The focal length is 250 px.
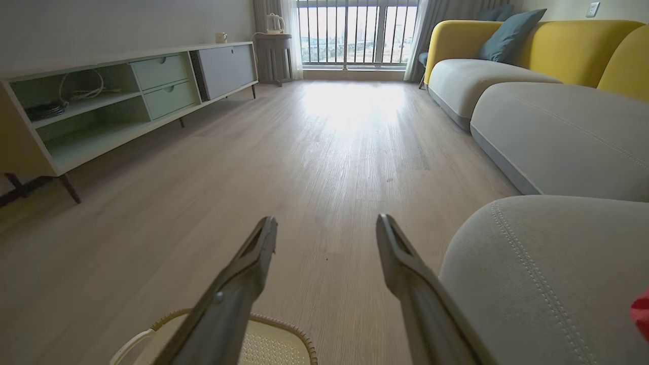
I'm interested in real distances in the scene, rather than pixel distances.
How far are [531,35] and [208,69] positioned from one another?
2.19m

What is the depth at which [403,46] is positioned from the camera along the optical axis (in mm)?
3099

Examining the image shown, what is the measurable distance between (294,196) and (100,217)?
730mm

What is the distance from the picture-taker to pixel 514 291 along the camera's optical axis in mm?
297

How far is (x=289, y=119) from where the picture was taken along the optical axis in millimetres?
1840

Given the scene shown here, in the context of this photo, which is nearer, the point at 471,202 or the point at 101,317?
the point at 101,317

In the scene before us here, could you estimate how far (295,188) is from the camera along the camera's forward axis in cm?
105.3

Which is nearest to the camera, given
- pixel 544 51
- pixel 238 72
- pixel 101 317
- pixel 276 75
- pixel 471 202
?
pixel 101 317

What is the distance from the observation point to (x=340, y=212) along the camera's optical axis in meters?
0.91

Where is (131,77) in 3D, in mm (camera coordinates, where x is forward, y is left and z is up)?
(1165, 922, 495)

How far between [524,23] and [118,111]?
8.451ft

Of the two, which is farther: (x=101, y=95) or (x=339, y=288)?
(x=101, y=95)

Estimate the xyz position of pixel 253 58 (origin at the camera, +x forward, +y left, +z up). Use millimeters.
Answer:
(2126, 598, 1047)

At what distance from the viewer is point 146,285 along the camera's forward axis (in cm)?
65.5

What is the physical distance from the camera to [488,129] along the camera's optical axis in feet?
3.75

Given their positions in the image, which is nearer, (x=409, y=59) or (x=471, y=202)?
(x=471, y=202)

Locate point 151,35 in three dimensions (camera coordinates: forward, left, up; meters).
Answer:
(1.584, 1.125, 0.947)

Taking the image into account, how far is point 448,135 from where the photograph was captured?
4.970 feet

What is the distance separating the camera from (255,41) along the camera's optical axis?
2.65 metres

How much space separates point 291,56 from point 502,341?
3154 millimetres

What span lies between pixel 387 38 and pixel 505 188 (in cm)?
277.9

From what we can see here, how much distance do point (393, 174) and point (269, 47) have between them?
7.493 ft

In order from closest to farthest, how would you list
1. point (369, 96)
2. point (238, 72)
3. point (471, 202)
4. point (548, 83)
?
point (471, 202) → point (548, 83) → point (238, 72) → point (369, 96)
